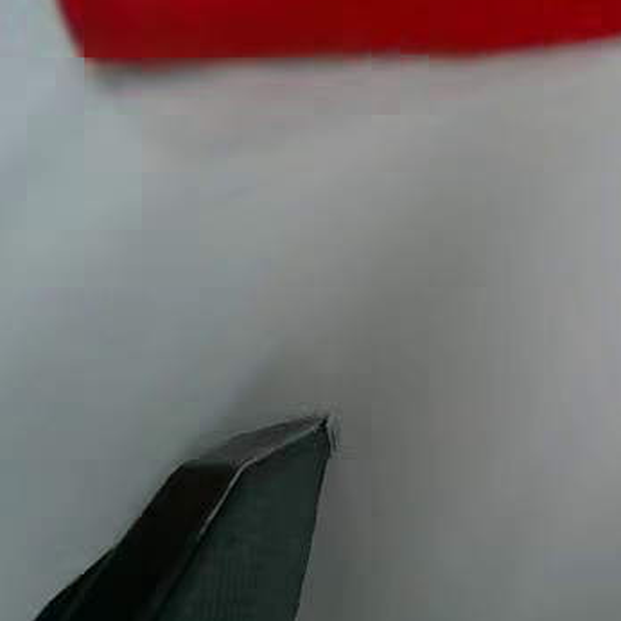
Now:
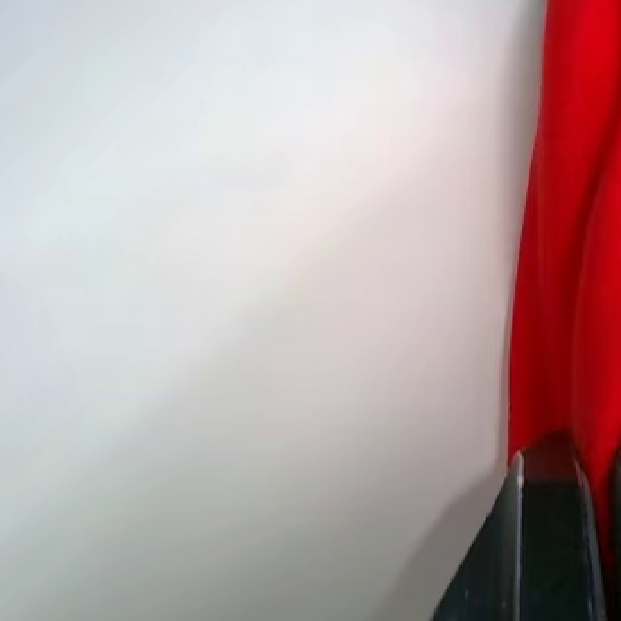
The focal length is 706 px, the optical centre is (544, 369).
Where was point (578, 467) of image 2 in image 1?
on the gripper
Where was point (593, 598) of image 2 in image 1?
on the gripper
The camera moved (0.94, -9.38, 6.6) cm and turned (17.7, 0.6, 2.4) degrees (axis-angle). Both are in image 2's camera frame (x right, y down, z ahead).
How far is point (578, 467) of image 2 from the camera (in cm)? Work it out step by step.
In image 1: it moves with the camera, so can't triangulate
Depth by eye ≈ 7.9 cm
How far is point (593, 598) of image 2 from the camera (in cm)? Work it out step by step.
In image 1: it moves with the camera, so can't triangulate
Depth by eye ≈ 6.3 cm
